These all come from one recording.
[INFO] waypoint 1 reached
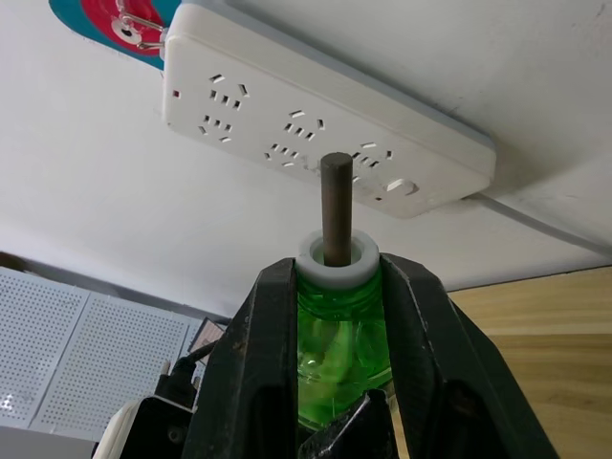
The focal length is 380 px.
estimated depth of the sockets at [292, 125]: 19.1 cm
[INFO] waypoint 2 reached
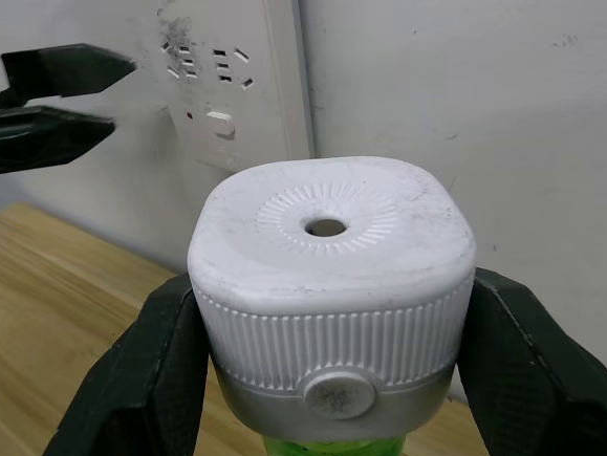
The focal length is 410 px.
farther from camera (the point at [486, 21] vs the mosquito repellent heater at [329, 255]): the point at [486, 21]
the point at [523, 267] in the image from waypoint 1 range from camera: 35.9 cm
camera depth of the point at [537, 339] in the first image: 32.5 cm
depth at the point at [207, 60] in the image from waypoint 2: 19.5 cm
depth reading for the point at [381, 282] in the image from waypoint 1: 9.4 cm
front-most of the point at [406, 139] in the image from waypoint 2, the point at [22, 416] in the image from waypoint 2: the point at [406, 139] in the image from waypoint 2
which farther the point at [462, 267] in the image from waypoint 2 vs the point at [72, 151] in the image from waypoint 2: the point at [72, 151] in the image from waypoint 2
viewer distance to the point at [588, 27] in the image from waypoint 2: 13.7 cm
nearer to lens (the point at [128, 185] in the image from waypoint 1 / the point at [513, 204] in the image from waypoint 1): the point at [513, 204] in the image from waypoint 1
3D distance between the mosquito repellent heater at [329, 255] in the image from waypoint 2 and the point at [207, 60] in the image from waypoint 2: 15.7 cm
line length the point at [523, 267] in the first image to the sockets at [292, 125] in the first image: 28.9 cm
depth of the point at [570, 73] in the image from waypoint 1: 15.5 cm
